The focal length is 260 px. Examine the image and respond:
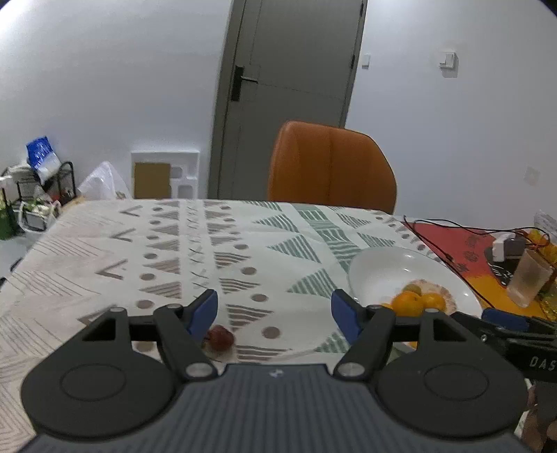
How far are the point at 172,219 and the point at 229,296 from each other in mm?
199

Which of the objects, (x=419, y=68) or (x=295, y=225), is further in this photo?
(x=419, y=68)

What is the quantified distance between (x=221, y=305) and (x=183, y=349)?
0.20m

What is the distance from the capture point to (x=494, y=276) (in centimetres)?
42.1

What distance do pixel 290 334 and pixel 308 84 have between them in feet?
5.40

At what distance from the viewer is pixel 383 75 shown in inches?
47.78

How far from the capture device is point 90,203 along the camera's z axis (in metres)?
0.41

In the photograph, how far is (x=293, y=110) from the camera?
1.55m

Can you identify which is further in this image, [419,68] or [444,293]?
[419,68]

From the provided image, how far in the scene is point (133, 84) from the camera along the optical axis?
48.06 inches

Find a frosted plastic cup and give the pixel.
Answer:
[529, 278]

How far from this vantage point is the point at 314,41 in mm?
1332

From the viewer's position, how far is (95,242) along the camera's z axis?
31.1cm

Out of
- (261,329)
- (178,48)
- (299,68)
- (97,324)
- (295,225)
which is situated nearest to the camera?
(97,324)

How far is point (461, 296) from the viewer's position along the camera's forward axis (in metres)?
0.29

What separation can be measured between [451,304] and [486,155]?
773mm

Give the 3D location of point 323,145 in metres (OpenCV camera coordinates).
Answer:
(0.149, -0.272, 0.774)

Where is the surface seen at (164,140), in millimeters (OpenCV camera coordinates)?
(-699, -580, 1454)
